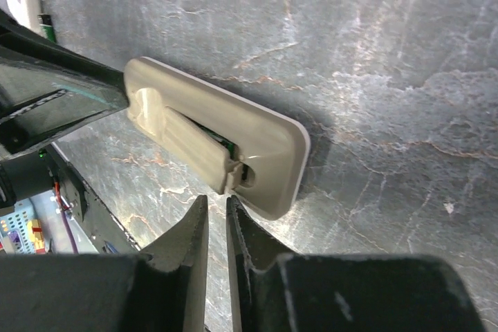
range to the green battery @ column 45, row 24 from gripper tips: 10.5 in
